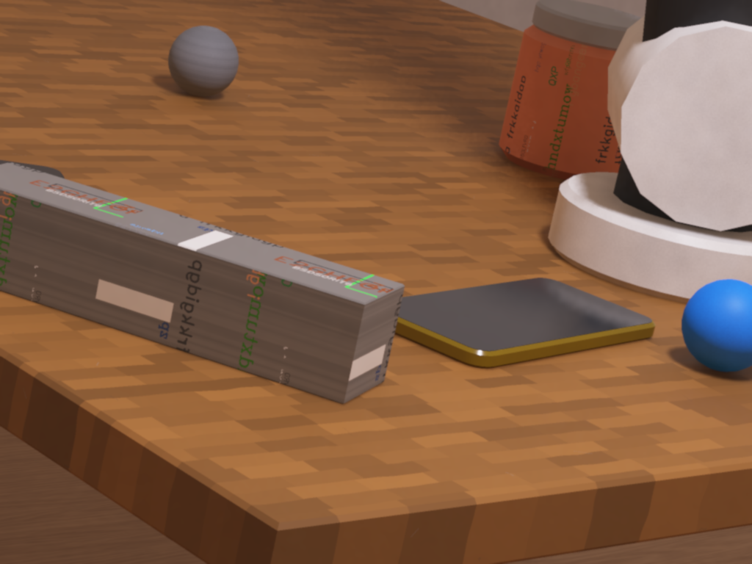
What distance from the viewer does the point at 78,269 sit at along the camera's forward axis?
1.054 meters

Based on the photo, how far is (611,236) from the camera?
4.251 feet

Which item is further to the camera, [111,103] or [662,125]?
[111,103]

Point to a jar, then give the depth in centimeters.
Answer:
[565, 90], 150.3 centimeters

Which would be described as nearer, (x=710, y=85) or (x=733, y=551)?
(x=710, y=85)

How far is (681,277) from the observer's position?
1.285 meters

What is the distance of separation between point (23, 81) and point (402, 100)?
286 mm

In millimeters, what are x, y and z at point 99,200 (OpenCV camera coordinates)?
(-118, -35, 1076)

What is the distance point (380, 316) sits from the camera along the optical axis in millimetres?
1029

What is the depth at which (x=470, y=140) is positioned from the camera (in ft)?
5.169

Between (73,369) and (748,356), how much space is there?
33.9 cm

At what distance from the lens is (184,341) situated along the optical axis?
1.041 m

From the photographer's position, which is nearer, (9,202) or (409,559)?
(409,559)

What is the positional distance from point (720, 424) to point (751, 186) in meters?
0.217

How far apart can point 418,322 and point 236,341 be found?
121 mm

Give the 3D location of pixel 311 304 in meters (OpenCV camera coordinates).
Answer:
(-0.026, 0.009, 1.017)

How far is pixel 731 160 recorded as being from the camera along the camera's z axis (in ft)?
4.202

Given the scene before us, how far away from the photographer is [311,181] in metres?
1.381
